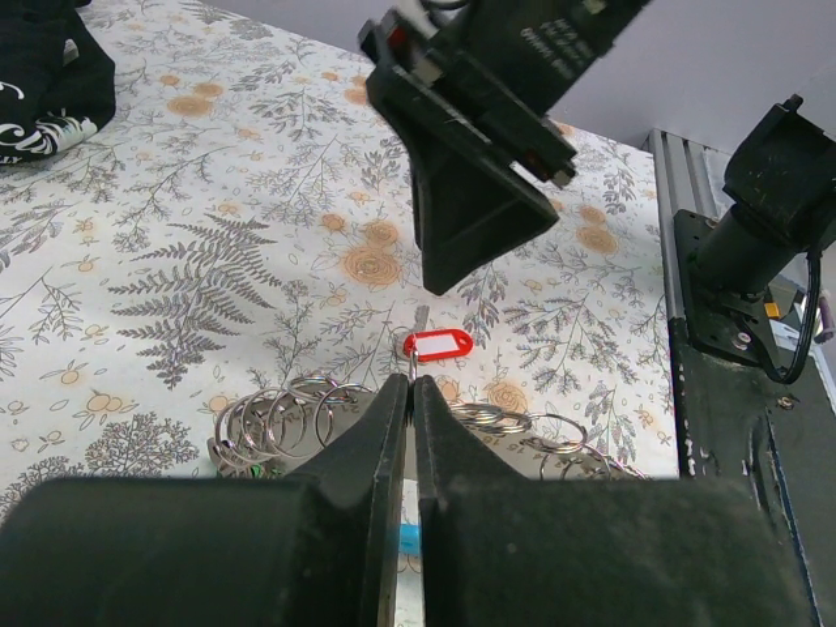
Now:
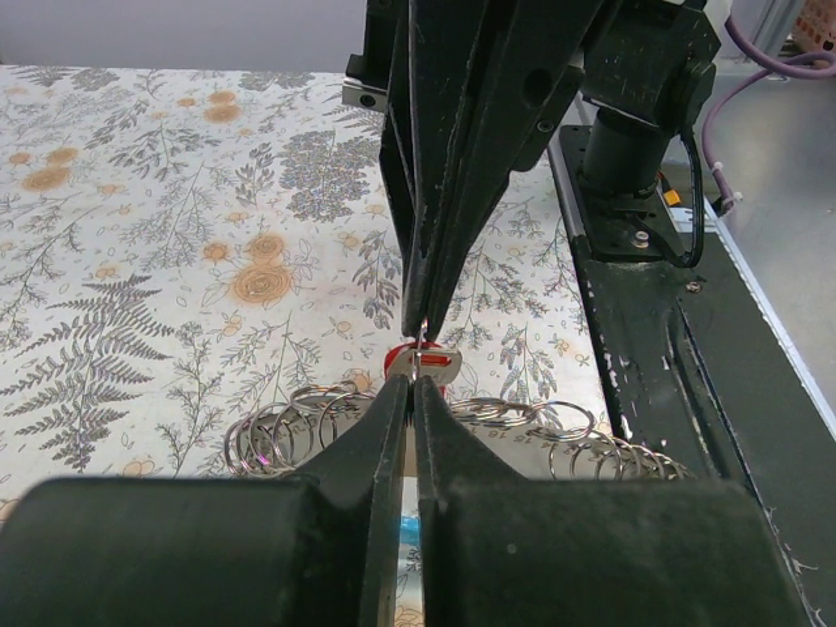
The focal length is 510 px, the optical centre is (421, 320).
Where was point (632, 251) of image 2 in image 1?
[731, 349]
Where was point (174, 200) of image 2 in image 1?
[303, 162]
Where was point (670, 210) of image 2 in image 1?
[770, 322]
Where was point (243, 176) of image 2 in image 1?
[371, 161]
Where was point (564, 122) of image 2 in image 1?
[682, 205]
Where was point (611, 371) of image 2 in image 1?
[691, 459]
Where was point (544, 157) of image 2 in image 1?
[656, 232]
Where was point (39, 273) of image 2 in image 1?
[167, 190]
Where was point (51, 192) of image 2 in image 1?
[192, 120]
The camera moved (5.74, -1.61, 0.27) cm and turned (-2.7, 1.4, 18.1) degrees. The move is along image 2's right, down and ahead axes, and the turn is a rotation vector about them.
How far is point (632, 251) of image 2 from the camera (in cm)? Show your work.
Match in image 1: (731, 349)
Lens distortion: small
Corrected for the turn = (731, 349) rotated by (2.7, -1.4, -18.1) degrees = (705, 230)
Disparity in x = 705 - 632 = 73 px
Pixels from centre = 705 - 421 = 284 px
Depth = (focal length * move right - pixels from centre * move ahead) / disparity = (510 * 5.74 - 284 * 0.27) / 73 = (2927.4 - 76.68) / 73 = 2850.72 / 73 = 39.1 cm
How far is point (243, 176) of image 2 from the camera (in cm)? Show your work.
Match in image 1: (371, 161)
Lens distortion: small
Corrected for the turn = (371, 161) rotated by (2.7, -1.4, -18.1) degrees = (306, 160)
Disparity in x = 306 - 243 = 63 px
Pixels from centre = 306 - 421 = -115 px
Depth = (focal length * move right - pixels from centre * move ahead) / disparity = (510 * 5.74 - (-115) * 0.27) / 63 = (2927.4 - (-31.05)) / 63 = 2958.45 / 63 = 47.0 cm
